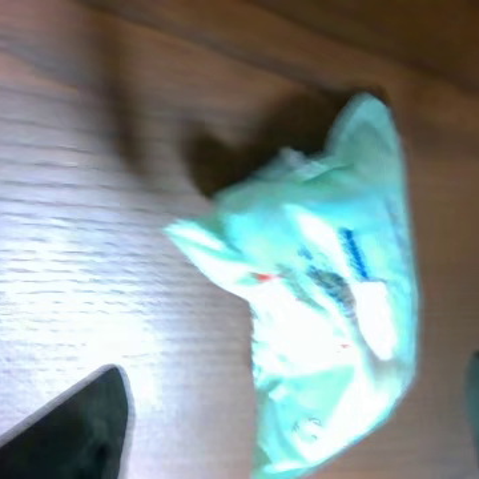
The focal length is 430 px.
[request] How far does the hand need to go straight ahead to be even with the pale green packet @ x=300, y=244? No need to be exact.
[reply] About 33 millimeters.
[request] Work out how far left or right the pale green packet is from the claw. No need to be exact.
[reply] 4 millimeters right.
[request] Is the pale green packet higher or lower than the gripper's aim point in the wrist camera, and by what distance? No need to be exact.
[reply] 21 millimeters up.
